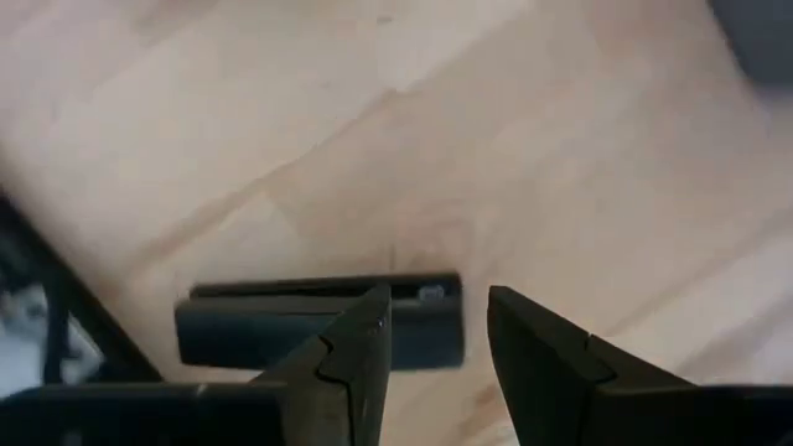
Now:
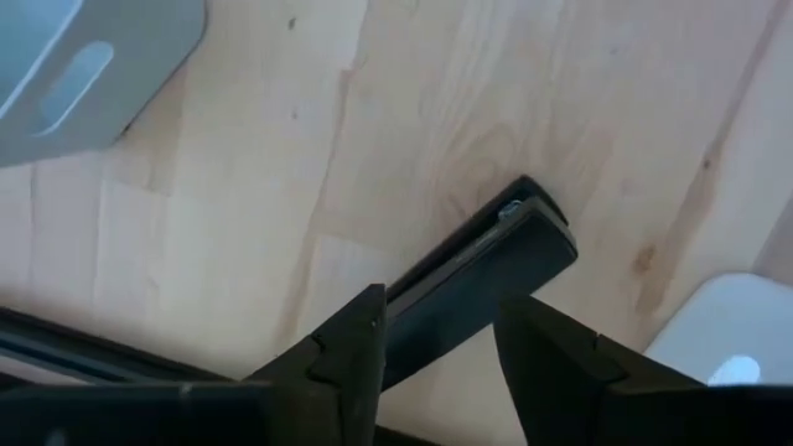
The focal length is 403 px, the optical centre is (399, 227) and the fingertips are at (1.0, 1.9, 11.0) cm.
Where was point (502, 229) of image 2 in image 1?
[424, 305]
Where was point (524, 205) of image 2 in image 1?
[447, 296]
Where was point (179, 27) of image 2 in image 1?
out of view
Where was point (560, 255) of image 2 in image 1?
[455, 354]
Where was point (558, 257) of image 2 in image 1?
[453, 354]
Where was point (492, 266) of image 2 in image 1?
[404, 331]
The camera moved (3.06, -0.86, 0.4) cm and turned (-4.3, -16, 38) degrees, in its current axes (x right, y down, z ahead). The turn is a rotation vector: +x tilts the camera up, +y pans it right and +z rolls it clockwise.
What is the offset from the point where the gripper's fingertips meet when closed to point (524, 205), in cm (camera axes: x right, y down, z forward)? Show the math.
In image 1: (447, 296)
Lens distortion: small
Without the rotation = (447, 296) rotated by (4.3, 16, -38) degrees = (585, 186)
Shift in x = 585 - 524 = 61 px
Pixels from centre = 585 - 399 = 186 px
Depth = (focal length × move right - pixels from centre × move ahead) / shift = (403 × 3.06 - 186 × 0.4) / 61 = (1233.18 - 74.4) / 61 = 1158.78 / 61 = 19.0 cm
Right of the camera = (x - centre x) × depth / focal length = (524 - 399) × 19.0 / 403 = 5.9 cm
Down from the camera = (y - centre y) × depth / focal length = (205 - 227) × 19.0 / 403 = -1.0 cm
From the fingertips = (right, down, depth) - fingertips = (5.9, -1.0, 19.0) - (1.0, 1.9, 11.0) = (4.9, -2.9, 8.0) cm
Between the fingers? no
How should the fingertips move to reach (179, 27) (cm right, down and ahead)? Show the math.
In image 1: out of view, so can't triangulate
Depth by eye ≈ 19.4 cm
Right of the camera ≈ -10.8 cm
Down from the camera ≈ -9.8 cm
From the fingertips = (right, down, depth) - fingertips = (-10.8, -9.8, 19.4) - (1.0, 1.9, 11.0) = (-11.8, -11.7, 8.4) cm
Between the fingers? no
